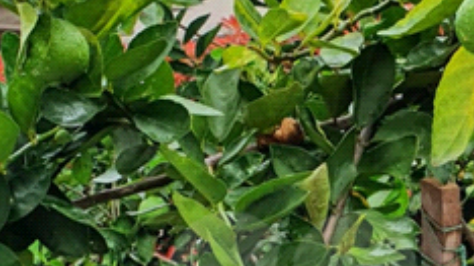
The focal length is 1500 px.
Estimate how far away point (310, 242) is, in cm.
141.1
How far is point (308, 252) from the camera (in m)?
1.41
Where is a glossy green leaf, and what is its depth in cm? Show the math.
Pixel: (458, 104)
Endpoints: (440, 163), (472, 55)
Size in pixels = sqrt((472 - 440)^2 + (163 - 55)^2) = 113 px
Real size: about 9.7 cm
Depth = focal length * real size / size in pixels = 1500 * 9.7 / 113 = 128.8 cm
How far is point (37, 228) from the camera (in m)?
1.42
